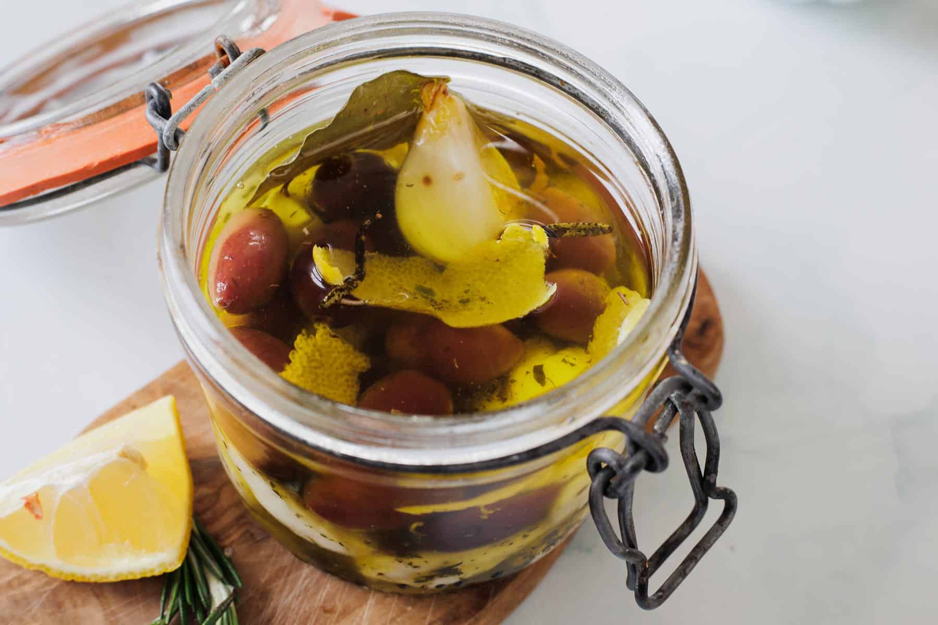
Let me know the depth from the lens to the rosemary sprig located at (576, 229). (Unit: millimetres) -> 278
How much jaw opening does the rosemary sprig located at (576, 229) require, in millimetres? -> 3
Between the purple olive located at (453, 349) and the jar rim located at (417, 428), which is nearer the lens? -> jar rim
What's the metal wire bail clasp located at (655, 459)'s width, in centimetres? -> 2.7
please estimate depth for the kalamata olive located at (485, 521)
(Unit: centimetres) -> 25.5
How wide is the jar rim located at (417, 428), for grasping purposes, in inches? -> 3.6
